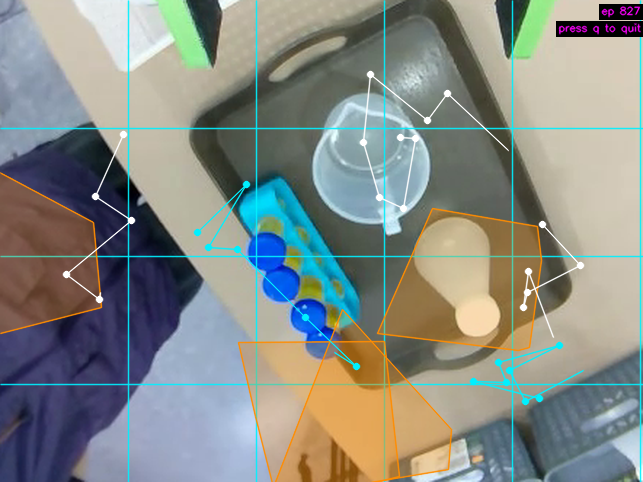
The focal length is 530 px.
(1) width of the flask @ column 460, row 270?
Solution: I'd say 6 cm.
